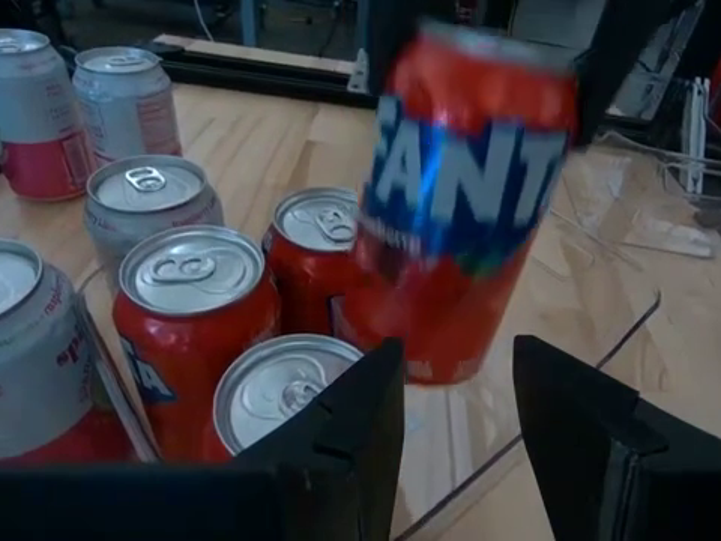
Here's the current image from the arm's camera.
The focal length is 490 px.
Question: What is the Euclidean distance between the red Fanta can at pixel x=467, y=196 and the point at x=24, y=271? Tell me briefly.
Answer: Roughly 176mm.

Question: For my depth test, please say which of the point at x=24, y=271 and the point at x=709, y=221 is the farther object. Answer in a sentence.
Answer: That's the point at x=709, y=221.

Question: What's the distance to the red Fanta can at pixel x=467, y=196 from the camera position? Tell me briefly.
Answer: 139mm, roughly.

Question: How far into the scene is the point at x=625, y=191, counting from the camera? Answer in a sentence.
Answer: The point at x=625, y=191 sits about 555mm away.

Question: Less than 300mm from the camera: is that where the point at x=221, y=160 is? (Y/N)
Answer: N

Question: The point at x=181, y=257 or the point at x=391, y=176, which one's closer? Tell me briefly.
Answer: The point at x=391, y=176, I think.

